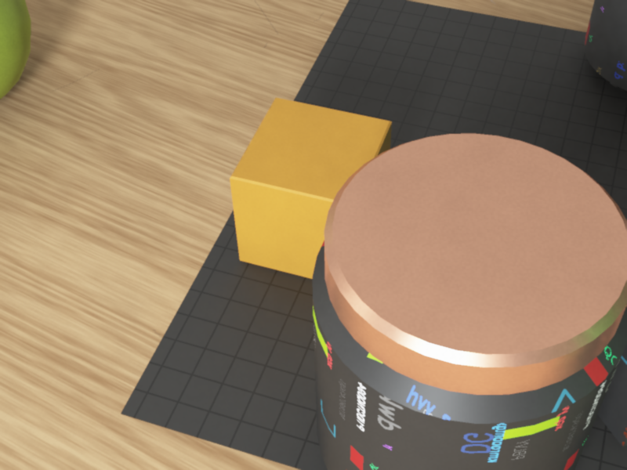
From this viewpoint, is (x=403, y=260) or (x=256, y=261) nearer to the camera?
(x=403, y=260)

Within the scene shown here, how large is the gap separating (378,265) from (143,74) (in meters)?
0.236

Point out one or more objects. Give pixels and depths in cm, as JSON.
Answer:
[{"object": "jar", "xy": [466, 309], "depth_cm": 20.3}]

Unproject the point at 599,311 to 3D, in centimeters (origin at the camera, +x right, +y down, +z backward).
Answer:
(6.3, 1.7, -20.1)

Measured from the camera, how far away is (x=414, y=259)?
212mm

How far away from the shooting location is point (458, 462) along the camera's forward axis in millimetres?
220

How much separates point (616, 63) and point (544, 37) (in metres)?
0.049

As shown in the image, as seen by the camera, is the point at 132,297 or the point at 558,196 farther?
the point at 132,297

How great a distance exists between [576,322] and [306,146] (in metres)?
0.138

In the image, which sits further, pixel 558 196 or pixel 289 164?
pixel 289 164

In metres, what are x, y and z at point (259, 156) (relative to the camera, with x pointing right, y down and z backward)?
(-0.019, -0.027, -0.311)

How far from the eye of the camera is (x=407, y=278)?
209 millimetres

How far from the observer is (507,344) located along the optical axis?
196 millimetres

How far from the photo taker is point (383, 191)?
0.746ft

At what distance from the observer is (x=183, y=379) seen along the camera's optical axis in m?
0.304

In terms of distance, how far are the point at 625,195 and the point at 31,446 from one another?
23.6cm

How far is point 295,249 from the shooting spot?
0.321 metres

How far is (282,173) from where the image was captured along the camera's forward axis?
305mm
